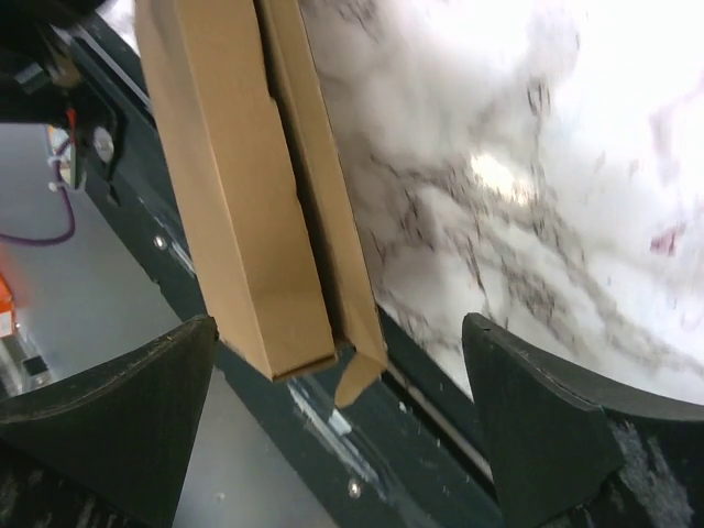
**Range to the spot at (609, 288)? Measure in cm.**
About 16.1 centimetres from the camera.

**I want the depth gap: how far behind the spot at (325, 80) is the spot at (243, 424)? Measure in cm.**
I'd say 12.4 centimetres.

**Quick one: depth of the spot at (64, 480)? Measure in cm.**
It's 7.2 centimetres away.

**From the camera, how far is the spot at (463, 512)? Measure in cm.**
That's 23.0 centimetres.

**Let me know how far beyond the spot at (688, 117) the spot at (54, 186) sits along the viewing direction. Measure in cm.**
My estimate is 31.6 centimetres.

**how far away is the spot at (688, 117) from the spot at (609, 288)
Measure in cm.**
About 6.2 centimetres, straight-line.

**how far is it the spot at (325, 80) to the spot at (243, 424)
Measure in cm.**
About 26.3 centimetres apart.

